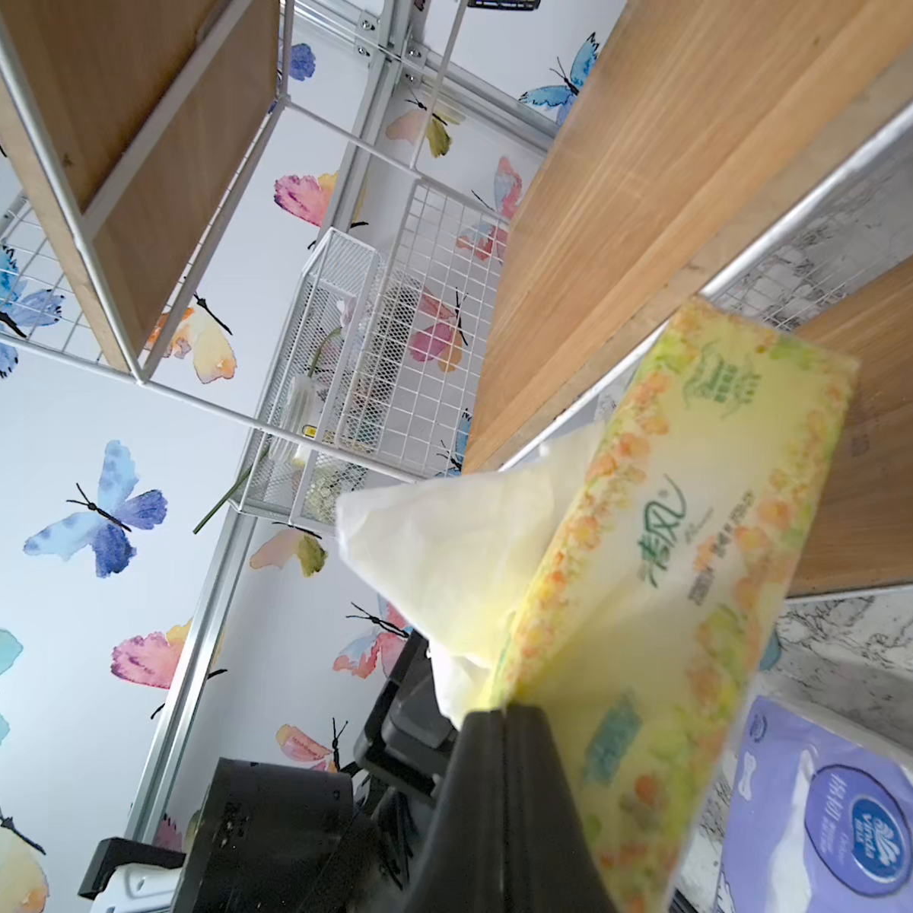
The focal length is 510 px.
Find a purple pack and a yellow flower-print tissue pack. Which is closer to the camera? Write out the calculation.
Purple pack: pixel (859, 828), depth ≈ 22.8 cm
Yellow flower-print tissue pack: pixel (701, 572), depth ≈ 9.4 cm
Comparison: 9.4 < 22.8
Closer: yellow flower-print tissue pack
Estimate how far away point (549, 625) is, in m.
0.092
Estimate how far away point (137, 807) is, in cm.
52.2
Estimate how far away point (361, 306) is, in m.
0.489
